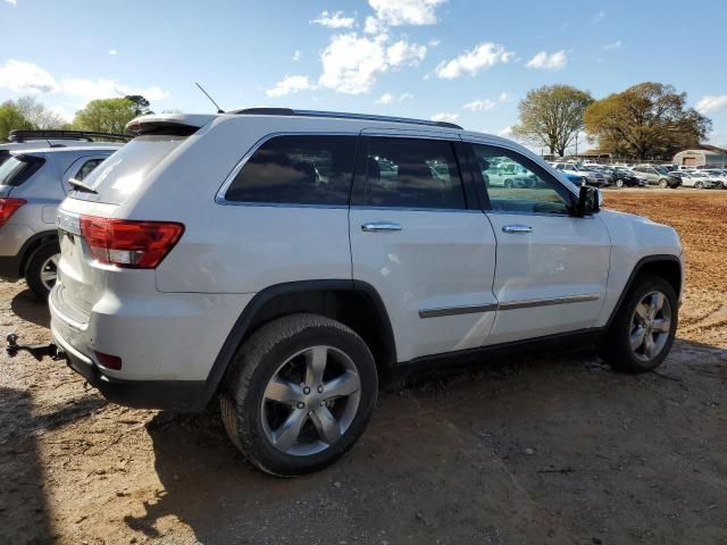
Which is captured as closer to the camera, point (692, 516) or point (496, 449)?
point (692, 516)

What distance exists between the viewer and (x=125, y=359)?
261cm

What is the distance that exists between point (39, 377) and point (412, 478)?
2.98 m

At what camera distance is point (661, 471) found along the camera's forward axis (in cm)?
323

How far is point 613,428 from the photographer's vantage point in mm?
3738

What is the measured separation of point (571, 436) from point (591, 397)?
0.71 meters

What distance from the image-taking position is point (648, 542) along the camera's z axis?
104 inches

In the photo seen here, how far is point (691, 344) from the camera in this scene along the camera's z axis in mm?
5465

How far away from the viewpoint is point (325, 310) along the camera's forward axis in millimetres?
3230

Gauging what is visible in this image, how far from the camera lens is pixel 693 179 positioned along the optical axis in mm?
49062

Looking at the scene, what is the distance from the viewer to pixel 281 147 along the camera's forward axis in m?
3.02

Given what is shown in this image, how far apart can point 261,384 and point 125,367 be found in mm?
613

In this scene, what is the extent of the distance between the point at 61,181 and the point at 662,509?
20.2ft

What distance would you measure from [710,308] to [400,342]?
507cm

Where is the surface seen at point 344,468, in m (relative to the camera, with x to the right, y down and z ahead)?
(-0.10, 1.05, 3.18)

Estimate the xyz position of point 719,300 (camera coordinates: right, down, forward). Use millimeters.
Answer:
(4258, 333, 7090)

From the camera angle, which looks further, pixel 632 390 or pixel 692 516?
pixel 632 390

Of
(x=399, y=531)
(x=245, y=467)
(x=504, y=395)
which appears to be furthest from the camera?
(x=504, y=395)

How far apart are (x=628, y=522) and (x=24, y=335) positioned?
5.03 metres

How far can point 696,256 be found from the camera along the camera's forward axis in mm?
10648

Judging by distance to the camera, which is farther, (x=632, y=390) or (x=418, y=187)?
(x=632, y=390)

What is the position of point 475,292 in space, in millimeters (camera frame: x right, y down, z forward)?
(668, 119, 3541)

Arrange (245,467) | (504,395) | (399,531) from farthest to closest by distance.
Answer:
(504,395) → (245,467) → (399,531)
